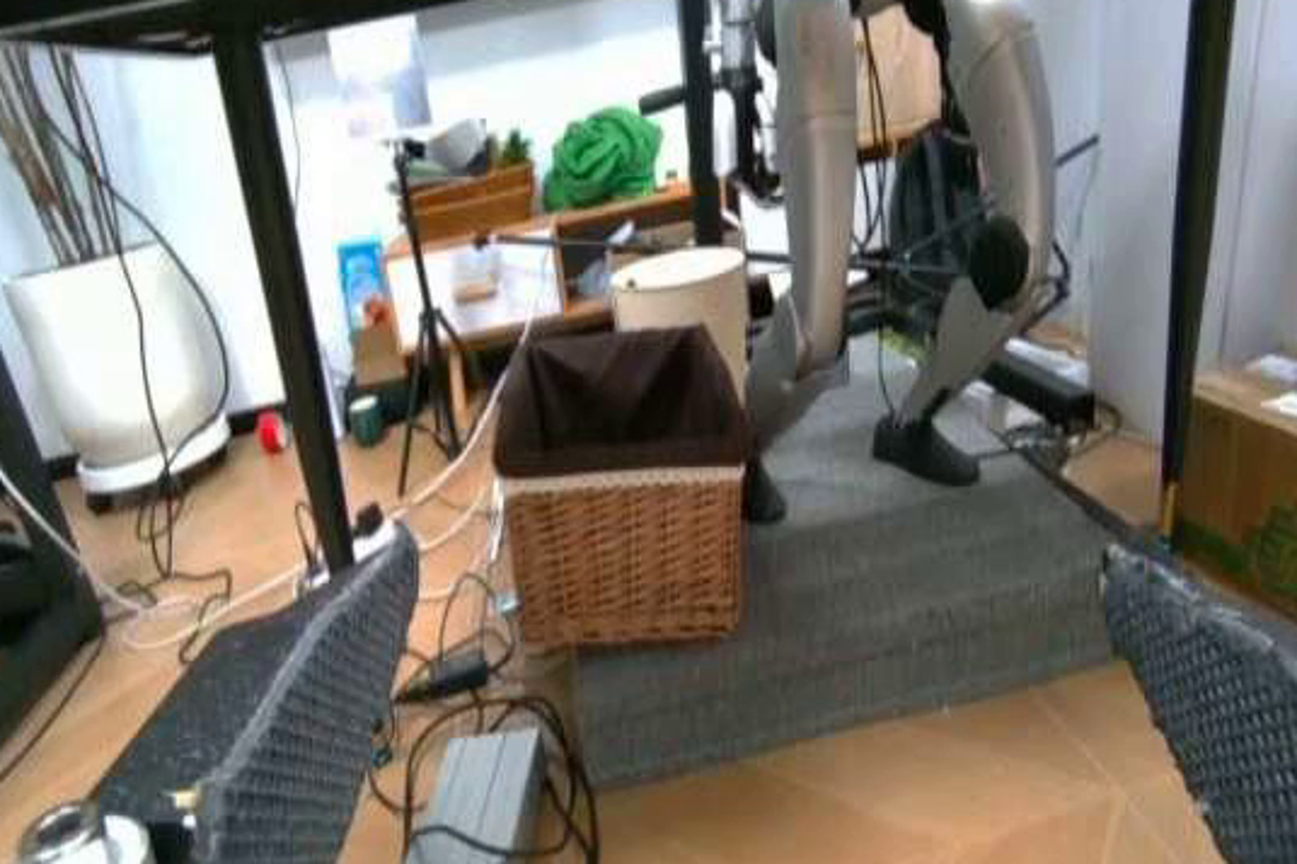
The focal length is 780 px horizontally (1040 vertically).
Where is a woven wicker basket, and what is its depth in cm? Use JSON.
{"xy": [623, 555], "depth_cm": 100.2}
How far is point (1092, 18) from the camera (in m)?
1.775
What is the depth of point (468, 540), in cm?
170.2
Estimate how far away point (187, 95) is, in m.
2.289
